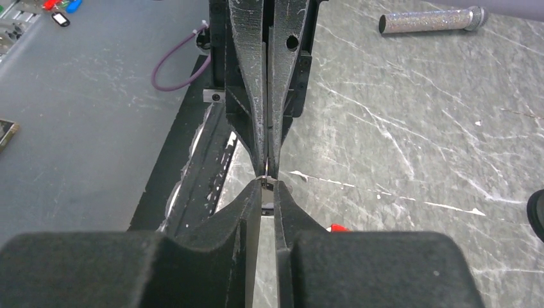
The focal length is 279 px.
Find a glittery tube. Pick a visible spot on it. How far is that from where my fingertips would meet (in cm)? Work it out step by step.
Where the fingertips would meet: pixel (266, 187), depth ≈ 14.9 cm
Glittery tube: pixel (430, 21), depth ≈ 59.0 cm
Ahead = object depth − fingertip depth = 59.0 − 14.9 = 44.1 cm
Right of the fingertips ≈ 33.4 cm
Down from the fingertips ≈ -30.1 cm
Straight-line distance = √(ahead² + right² + down²) = √(44.1² + 33.4² + (-30.1)²) = 63.0 cm
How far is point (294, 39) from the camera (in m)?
0.167
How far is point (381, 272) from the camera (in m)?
0.030
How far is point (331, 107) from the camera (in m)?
0.532
